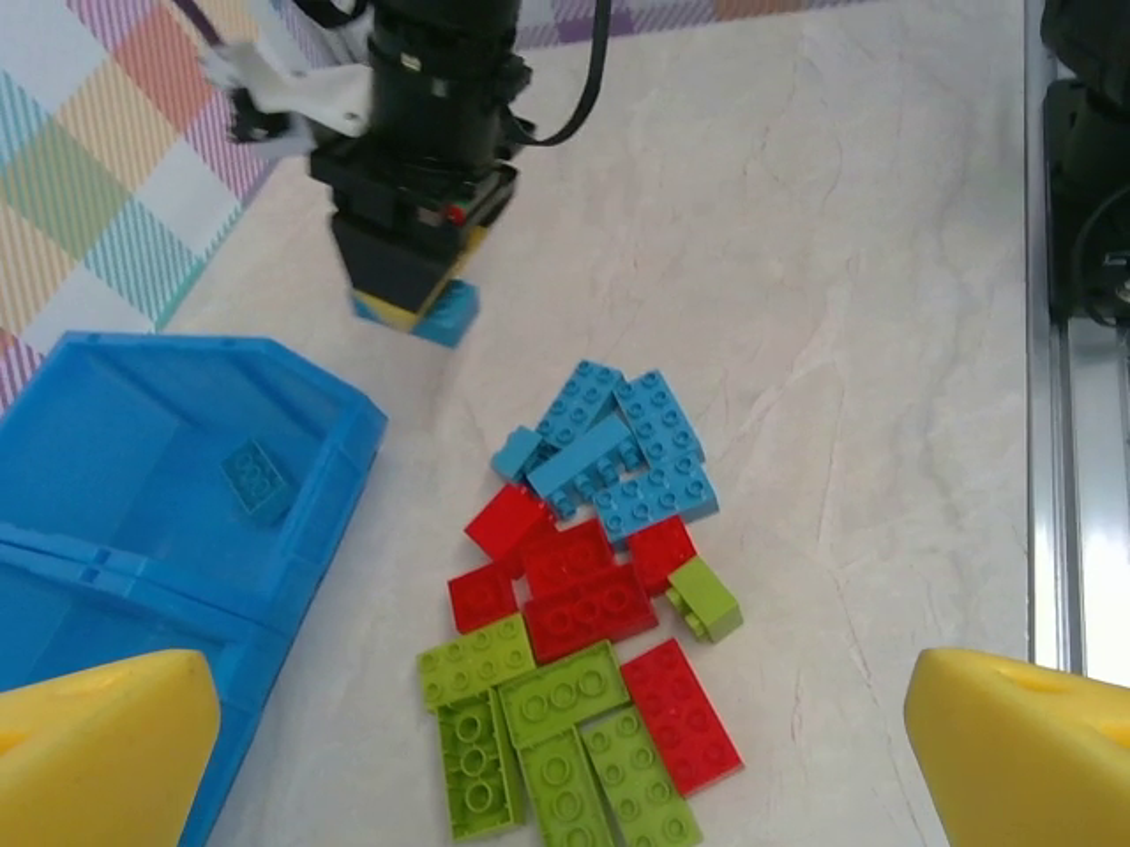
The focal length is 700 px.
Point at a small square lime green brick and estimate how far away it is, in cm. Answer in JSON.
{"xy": [703, 600], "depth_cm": 33.3}
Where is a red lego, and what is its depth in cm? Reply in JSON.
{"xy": [696, 749], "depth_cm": 31.1}
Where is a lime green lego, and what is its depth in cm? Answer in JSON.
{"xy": [654, 816], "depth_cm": 31.0}
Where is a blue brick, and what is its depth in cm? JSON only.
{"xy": [677, 486], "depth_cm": 38.3}
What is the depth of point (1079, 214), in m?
0.400
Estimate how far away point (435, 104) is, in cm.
27.3
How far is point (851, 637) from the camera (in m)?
0.332
